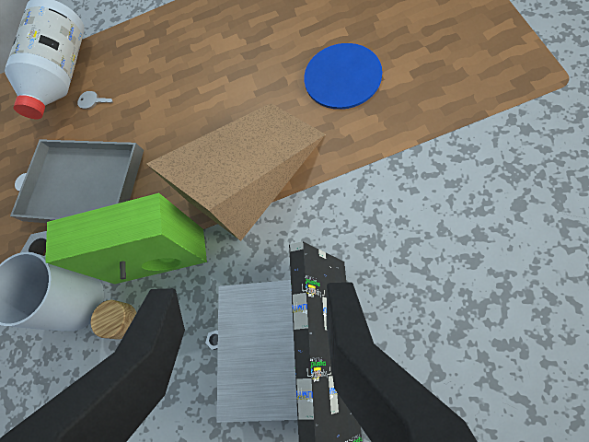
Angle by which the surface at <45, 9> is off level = 26°
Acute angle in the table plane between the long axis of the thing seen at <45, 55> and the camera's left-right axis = 88°
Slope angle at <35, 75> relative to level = 53°
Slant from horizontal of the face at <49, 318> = 90°
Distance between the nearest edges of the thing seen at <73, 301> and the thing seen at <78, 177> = 5.0 cm
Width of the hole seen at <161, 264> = 3.8 cm
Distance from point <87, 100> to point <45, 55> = 6.4 cm
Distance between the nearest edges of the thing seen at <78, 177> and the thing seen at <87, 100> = 5.5 cm
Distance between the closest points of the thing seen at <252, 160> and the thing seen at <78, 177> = 7.1 cm
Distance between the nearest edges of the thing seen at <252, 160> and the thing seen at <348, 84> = 2.8 cm
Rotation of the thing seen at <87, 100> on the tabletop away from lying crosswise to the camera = 10°
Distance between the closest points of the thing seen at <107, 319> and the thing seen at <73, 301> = 0.9 cm
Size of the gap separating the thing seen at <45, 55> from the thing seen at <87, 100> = 1.5 cm
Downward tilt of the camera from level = 68°
